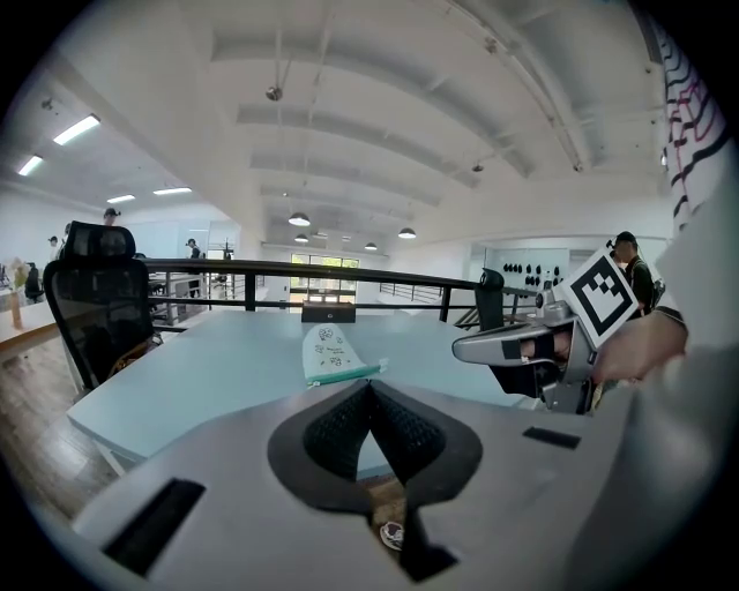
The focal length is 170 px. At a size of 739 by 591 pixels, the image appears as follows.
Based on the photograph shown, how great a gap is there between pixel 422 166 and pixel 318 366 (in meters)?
4.87

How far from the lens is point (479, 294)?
49.78 inches

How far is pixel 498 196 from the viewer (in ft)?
12.34

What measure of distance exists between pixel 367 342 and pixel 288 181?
5280mm

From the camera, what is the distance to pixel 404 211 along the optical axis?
568.4 centimetres

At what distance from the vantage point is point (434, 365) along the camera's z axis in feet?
1.50

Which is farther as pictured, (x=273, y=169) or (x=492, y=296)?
(x=273, y=169)

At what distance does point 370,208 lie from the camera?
5242mm

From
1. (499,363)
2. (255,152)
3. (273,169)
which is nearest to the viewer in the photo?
(499,363)

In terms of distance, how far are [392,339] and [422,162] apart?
4449mm

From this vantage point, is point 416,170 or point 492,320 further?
point 416,170

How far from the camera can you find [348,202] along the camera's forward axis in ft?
16.39

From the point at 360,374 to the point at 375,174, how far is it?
16.398 ft

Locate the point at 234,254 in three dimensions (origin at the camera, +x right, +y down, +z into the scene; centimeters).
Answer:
(-369.9, -114.3, 410.9)

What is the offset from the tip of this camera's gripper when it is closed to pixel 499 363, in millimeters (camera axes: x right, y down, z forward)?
(124, 15, 36)

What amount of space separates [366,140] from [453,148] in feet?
6.02

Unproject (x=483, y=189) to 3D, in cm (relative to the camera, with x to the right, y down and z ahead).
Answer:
(324.2, -299.6, 398.4)

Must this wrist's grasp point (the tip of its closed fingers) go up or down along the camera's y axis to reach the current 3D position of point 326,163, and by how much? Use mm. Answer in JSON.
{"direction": "up", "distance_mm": 3289}

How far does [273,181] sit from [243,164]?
1104 mm

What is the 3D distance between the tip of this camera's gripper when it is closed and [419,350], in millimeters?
499

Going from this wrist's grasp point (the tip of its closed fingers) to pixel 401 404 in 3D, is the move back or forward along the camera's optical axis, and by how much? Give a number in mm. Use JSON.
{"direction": "back", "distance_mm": 34}

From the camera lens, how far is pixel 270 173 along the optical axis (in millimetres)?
3696

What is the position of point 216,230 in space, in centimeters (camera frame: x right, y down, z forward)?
(-420.6, -181.5, 378.4)

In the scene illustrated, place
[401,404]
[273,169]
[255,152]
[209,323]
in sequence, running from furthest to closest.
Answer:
1. [273,169]
2. [255,152]
3. [209,323]
4. [401,404]

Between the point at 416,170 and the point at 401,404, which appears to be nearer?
the point at 401,404

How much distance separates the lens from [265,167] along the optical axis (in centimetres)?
337.5

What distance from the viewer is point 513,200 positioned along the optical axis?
3510 mm
